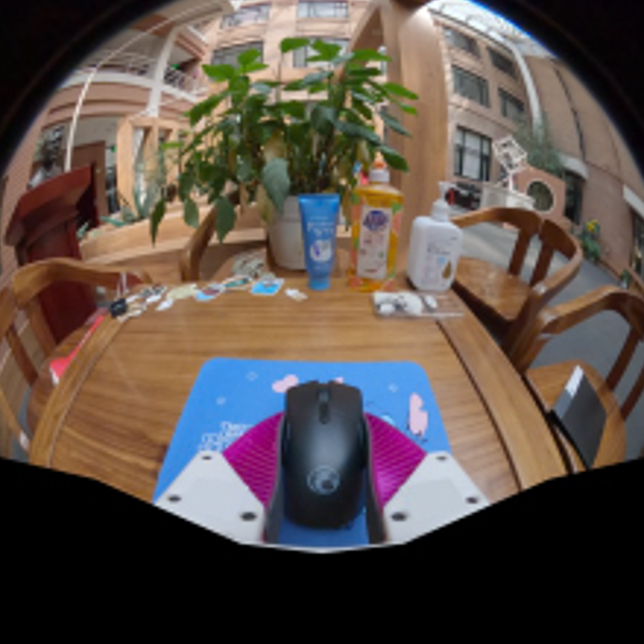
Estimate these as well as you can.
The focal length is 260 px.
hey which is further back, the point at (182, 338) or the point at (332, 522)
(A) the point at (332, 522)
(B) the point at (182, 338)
B

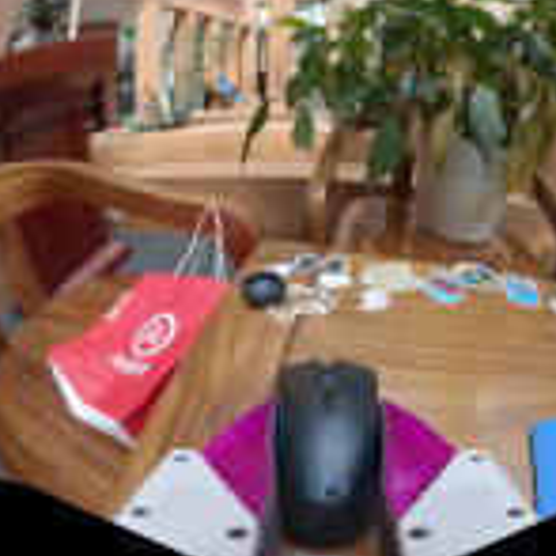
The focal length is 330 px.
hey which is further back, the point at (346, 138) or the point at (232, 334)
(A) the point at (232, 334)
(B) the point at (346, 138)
B

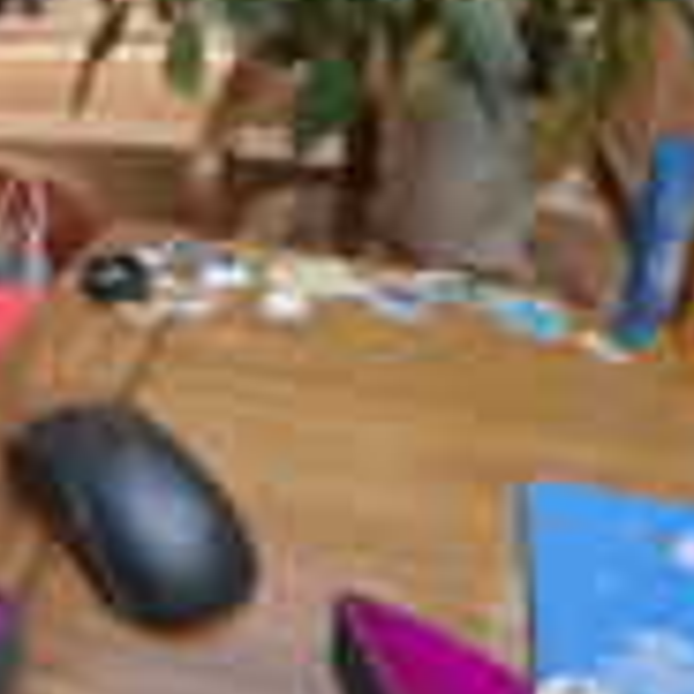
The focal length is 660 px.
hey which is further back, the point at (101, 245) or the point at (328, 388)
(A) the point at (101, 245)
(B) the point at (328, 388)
A

